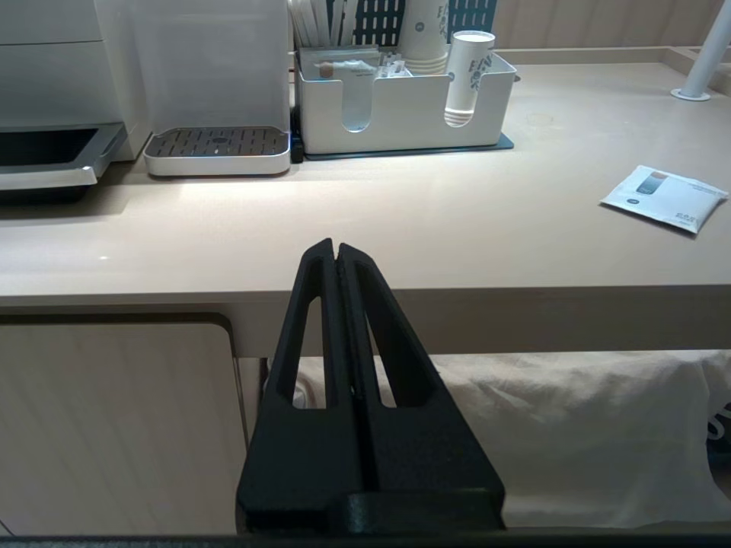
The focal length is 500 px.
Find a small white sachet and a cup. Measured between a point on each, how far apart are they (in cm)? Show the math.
Small white sachet: at (659, 195), depth ≈ 58.1 cm
Cup: at (473, 43), depth ≈ 61.9 cm
Gap in the image plane ≈ 28.6 cm
Depth gap = 61.9 − 58.1 = 3.8 cm
Total distance = √(gap in the image plane² + depth gap²) = √(28.6² + 3.8²) = 28.9 cm
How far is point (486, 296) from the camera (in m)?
0.47
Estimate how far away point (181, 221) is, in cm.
56.5
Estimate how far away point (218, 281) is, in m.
0.48
